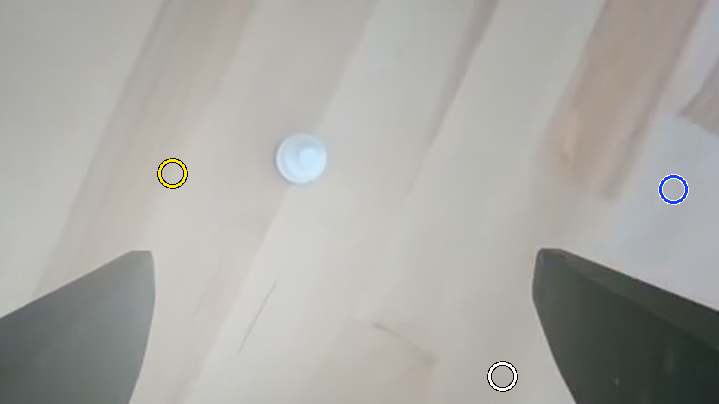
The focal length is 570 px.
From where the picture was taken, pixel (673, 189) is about 269 mm away.
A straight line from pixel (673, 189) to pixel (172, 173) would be 219 mm long.
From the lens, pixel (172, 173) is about 223 mm away.
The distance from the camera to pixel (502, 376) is 255 mm.
